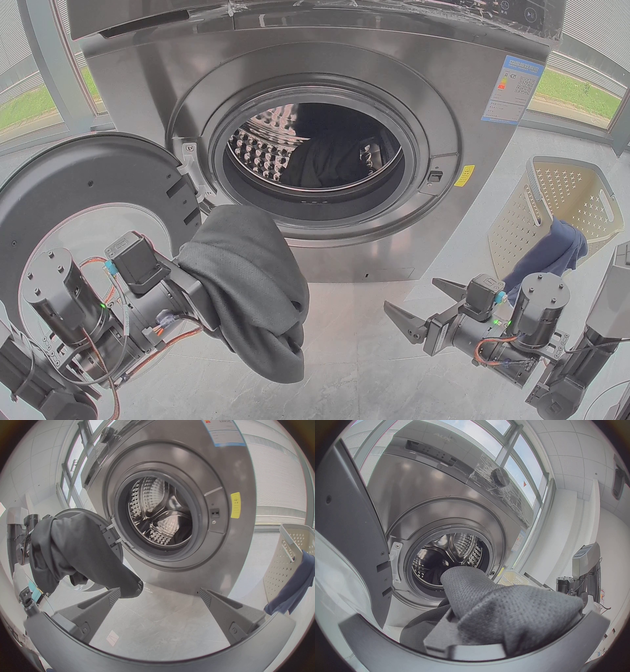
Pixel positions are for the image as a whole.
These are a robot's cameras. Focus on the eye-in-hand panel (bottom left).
The spot at pixel <211, 566> closer than 20 cm to the lens?
A: No B: Yes
Answer: A: No
depth from camera for the spot at pixel <173, 558>
A: 83.5 cm B: 51.3 cm C: 19.4 cm D: 31.6 cm
Answer: D: 31.6 cm
Which is nearer in depth, the spot at pixel <224, 489> or the spot at pixel <187, 611>?
A: the spot at pixel <187, 611> B: the spot at pixel <224, 489>
Answer: B: the spot at pixel <224, 489>
So how far away from us is the spot at pixel <179, 481> in this picture?
A: 7.1 cm B: 23.4 cm C: 10.6 cm D: 15.7 cm
Answer: D: 15.7 cm
Is the spot at pixel <171, 488> more in the foreground than the spot at pixel <195, 471>?
A: Yes B: No
Answer: B: No
What's the straight distance from the spot at pixel <211, 566> over to the spot at pixel <179, 481>?
A: 54.4 cm B: 110.3 cm C: 26.8 cm
Answer: C: 26.8 cm
Judging from the image, how far is the spot at pixel <187, 611> from the spot at pixel <171, 488>?
A: 29.4 cm B: 44.8 cm C: 68.3 cm D: 19.3 cm
Answer: C: 68.3 cm
